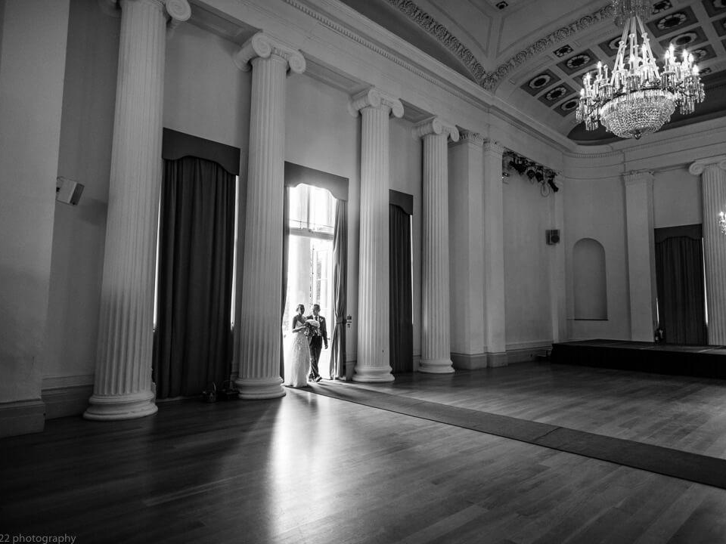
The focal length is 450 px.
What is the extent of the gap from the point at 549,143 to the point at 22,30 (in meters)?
11.2

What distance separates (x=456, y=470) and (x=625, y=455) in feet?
4.92

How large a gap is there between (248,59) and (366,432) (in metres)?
5.19

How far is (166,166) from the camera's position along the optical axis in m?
5.67

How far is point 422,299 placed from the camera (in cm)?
881

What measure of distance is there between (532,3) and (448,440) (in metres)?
8.20

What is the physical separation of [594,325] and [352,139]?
8.64m

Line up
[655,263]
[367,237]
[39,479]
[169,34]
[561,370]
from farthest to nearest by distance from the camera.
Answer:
[655,263]
[561,370]
[367,237]
[169,34]
[39,479]

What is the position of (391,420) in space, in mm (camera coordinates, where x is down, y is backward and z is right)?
(1586, -4814, 304)

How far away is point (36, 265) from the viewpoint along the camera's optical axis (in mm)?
4222

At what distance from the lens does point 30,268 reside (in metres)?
4.19

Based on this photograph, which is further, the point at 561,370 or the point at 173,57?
the point at 561,370

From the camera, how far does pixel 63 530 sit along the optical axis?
233 centimetres

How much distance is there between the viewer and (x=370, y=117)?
7730mm

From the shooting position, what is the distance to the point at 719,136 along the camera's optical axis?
10.6m

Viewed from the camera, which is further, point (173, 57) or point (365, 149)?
point (365, 149)

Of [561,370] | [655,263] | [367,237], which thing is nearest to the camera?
[367,237]

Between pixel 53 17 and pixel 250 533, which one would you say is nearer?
pixel 250 533

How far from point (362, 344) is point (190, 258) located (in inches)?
122

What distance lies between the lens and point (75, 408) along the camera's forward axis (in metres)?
4.85

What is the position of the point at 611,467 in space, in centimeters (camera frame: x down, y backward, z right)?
(149, -343, 190)

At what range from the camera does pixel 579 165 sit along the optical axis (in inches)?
498

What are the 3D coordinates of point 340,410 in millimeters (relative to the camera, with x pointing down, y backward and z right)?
(1606, -5225, -257)
